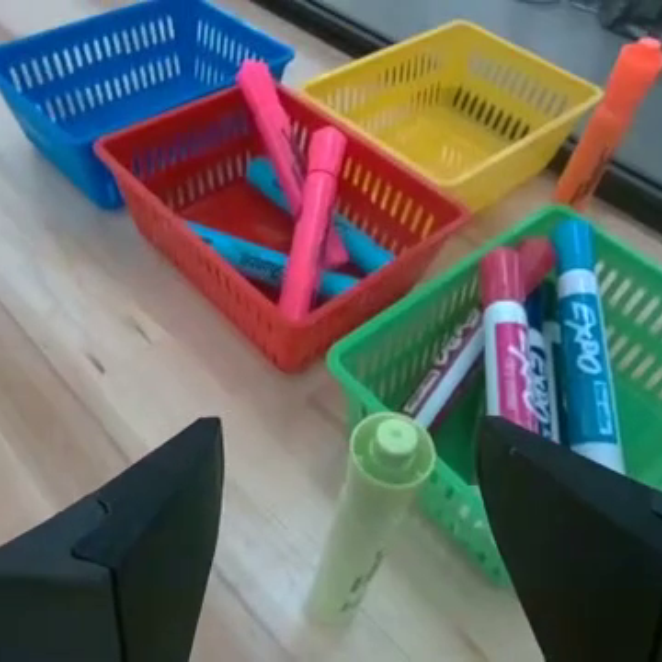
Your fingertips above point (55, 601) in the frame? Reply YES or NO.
YES.
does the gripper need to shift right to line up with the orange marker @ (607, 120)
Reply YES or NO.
YES
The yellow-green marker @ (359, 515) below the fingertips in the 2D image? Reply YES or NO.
YES.
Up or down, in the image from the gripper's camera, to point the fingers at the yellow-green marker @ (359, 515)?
Direction: down.
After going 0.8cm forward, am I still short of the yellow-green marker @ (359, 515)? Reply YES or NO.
YES
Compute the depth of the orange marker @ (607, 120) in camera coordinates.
Estimated at 27.1cm.
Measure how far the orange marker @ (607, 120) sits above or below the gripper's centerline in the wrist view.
Move 5.2cm up.
